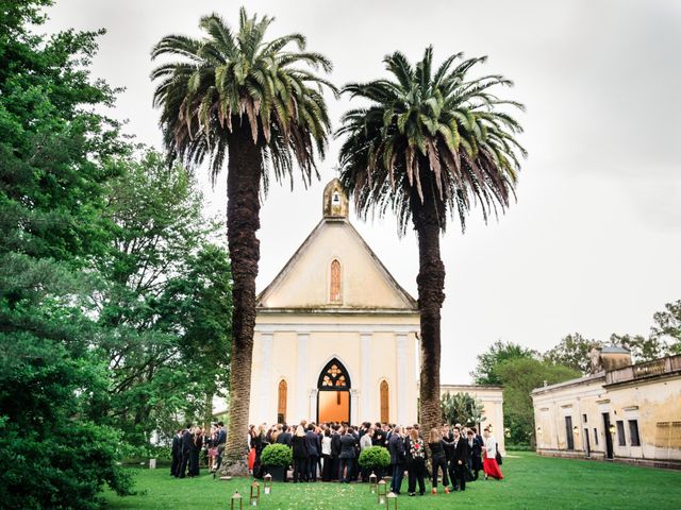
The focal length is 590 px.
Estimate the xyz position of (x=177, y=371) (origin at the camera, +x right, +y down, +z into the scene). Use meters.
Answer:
(-6.90, 4.92, 25.00)

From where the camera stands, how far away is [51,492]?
10.6 m

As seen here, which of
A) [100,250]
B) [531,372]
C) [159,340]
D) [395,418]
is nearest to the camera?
[159,340]

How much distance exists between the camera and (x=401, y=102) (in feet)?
67.9

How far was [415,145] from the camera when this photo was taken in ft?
64.7

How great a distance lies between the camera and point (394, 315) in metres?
27.4

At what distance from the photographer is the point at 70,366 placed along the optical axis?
9.98m

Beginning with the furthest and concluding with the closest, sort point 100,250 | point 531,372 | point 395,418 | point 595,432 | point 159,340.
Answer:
point 531,372
point 595,432
point 395,418
point 100,250
point 159,340

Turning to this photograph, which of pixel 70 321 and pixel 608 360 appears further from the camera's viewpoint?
pixel 608 360

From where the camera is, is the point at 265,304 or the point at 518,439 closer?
the point at 265,304

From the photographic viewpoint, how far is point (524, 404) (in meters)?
64.6

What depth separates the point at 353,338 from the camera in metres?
27.3

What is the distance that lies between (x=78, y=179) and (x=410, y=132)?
11.6 meters

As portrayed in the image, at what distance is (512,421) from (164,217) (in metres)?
51.2

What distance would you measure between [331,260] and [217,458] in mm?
10631

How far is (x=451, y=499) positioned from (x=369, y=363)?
1313 cm

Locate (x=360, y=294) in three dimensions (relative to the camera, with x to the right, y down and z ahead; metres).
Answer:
(0.94, 1.90, 28.12)

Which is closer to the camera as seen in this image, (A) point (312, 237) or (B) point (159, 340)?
(B) point (159, 340)

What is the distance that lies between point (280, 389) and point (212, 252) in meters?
7.15

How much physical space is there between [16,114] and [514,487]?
1577 centimetres

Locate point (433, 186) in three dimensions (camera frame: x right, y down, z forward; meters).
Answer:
(3.23, -2.38, 20.52)

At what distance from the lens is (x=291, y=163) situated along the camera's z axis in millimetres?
22719

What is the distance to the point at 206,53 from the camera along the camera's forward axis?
20.0m
